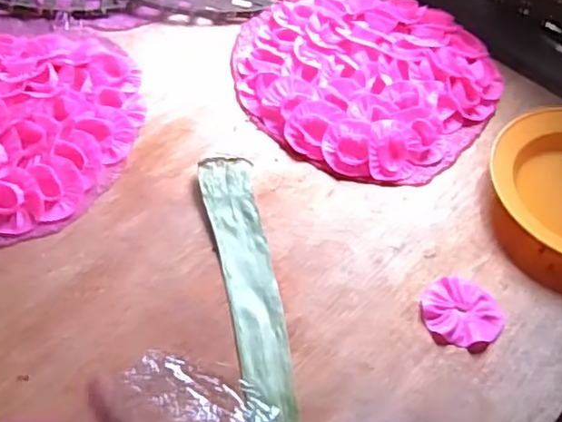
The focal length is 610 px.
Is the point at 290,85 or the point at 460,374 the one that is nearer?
the point at 460,374

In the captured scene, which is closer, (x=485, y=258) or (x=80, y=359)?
(x=80, y=359)

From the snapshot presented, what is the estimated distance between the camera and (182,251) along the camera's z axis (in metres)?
0.632

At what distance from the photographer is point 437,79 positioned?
2.544ft

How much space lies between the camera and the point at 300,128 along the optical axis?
723 millimetres

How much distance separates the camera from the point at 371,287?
0.629m

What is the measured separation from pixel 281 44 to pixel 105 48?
0.728 ft

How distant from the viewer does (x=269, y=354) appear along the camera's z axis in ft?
1.879

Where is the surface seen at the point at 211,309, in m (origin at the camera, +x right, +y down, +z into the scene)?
(-0.068, 0.097, 0.598)

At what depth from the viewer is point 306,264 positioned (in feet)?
2.096

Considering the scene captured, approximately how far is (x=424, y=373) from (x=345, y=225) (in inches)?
7.08

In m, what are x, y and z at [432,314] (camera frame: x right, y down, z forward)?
(0.150, 0.103, 0.609)

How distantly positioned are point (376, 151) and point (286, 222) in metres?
0.140

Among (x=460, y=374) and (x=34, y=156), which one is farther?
(x=34, y=156)

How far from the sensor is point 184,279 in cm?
61.5

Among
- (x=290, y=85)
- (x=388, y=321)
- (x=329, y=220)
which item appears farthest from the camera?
(x=290, y=85)

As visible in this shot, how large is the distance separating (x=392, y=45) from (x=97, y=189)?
1.380 ft

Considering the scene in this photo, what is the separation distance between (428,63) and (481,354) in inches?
15.04

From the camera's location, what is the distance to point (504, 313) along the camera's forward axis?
61.5 cm

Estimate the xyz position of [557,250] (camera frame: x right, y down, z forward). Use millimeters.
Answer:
(293, 42, 657)

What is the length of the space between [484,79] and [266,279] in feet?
1.313

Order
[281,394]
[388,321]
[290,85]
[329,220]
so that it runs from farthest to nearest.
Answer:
[290,85], [329,220], [388,321], [281,394]

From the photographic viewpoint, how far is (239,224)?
2.131ft
